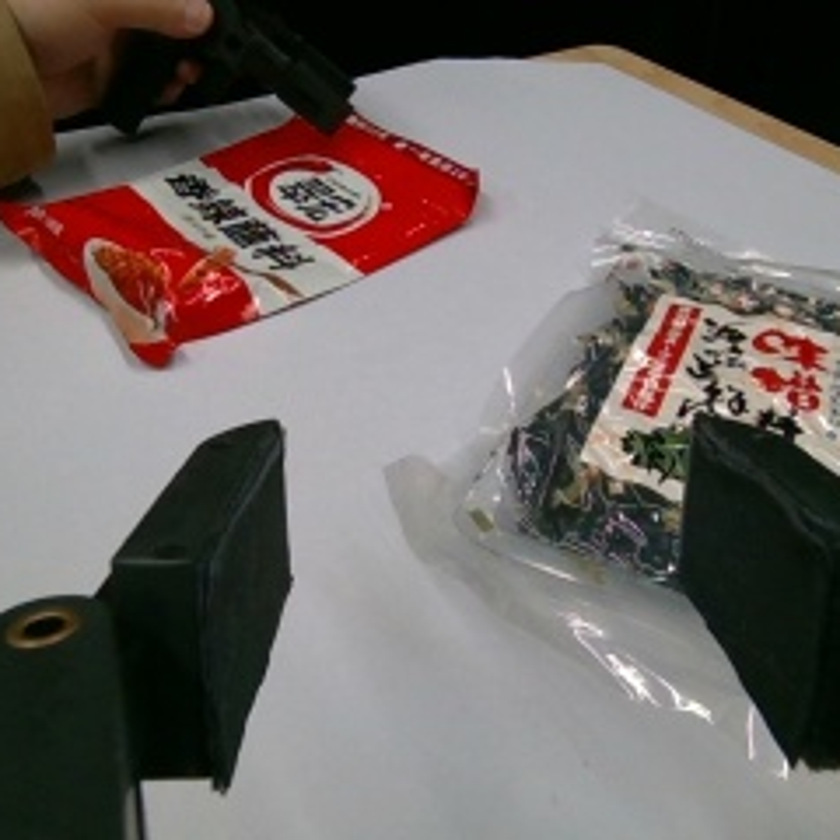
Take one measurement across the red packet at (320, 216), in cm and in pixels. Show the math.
Real size ≈ 21.5 cm
Opposite edges: (78, 285), (475, 173)
Apparent size = √((475 − 78)² + (285 − 173)²) = 412 px
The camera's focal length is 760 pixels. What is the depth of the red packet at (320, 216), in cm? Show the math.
Distance from the camera = focal length × real size ÷ apparent size = 760 × 21.5 ÷ 412 = 39.7 cm
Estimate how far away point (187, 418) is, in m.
0.30
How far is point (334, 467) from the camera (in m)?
0.28
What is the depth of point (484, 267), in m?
0.38
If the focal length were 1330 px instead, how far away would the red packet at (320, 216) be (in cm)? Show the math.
Distance from the camera = focal length × real size ÷ apparent size = 1330 × 21.5 ÷ 412 = 69.4 cm
